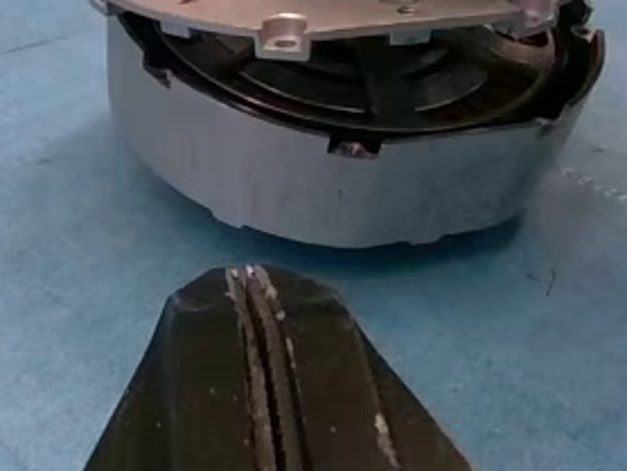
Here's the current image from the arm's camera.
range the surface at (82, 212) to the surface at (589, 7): 0.103 metres
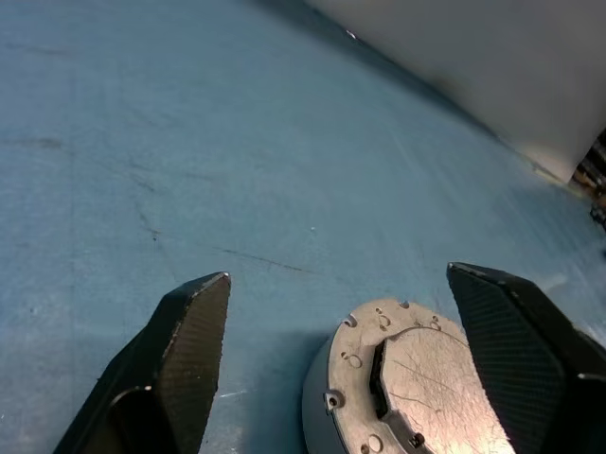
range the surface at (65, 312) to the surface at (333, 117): 0.270 metres
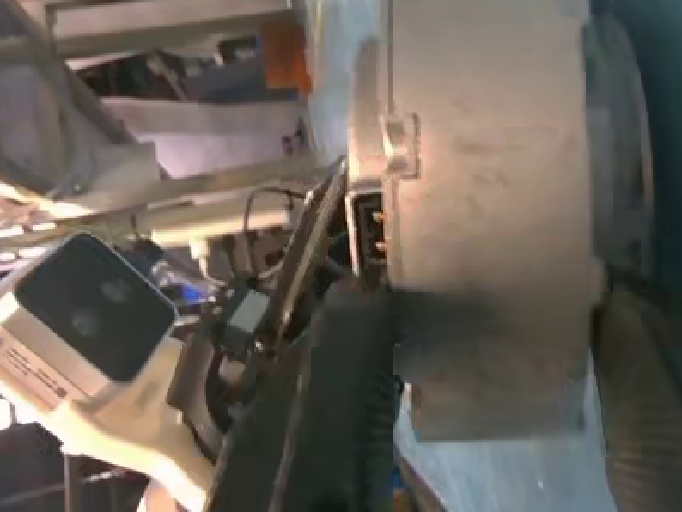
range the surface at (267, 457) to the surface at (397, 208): 0.033 metres
